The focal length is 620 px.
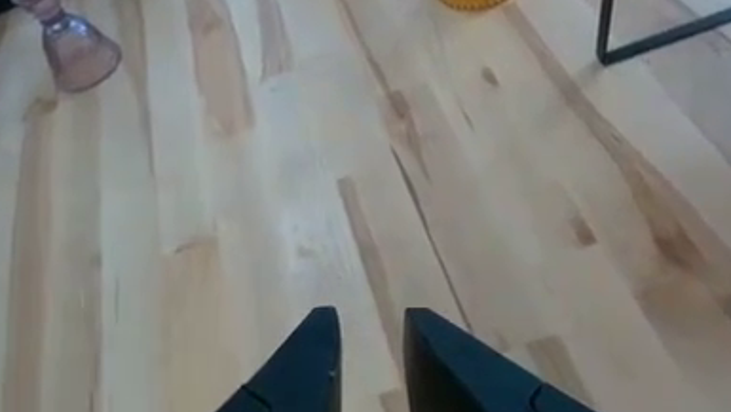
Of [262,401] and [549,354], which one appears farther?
[549,354]

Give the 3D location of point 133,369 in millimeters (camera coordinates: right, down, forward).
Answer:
(-145, 102, 371)

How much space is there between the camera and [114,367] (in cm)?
37.5

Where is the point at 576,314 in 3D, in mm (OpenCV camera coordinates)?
(112, 58, 335)

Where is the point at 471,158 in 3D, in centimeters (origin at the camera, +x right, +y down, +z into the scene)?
(6.9, -3.1, 41.3)

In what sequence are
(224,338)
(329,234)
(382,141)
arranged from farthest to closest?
(382,141), (329,234), (224,338)

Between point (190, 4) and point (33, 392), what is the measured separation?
38.9 centimetres

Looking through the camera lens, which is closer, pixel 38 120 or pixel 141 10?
pixel 38 120

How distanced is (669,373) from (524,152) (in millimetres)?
160

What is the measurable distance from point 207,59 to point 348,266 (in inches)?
10.34

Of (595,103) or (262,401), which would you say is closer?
(262,401)

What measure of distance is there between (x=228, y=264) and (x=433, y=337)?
1.076 ft

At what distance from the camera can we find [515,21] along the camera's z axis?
481mm

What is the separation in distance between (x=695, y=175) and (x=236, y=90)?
0.337 metres

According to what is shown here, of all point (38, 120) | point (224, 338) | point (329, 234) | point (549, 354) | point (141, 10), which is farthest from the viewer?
point (141, 10)

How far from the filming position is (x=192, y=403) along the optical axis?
0.350m

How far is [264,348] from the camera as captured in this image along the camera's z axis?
0.362 m

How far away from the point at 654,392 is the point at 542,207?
0.122m

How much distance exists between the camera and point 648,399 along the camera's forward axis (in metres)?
0.301

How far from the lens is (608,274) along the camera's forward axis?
0.344m

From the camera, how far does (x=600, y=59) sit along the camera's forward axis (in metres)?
0.437

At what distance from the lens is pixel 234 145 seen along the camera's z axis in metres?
0.470

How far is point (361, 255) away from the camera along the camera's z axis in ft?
1.267
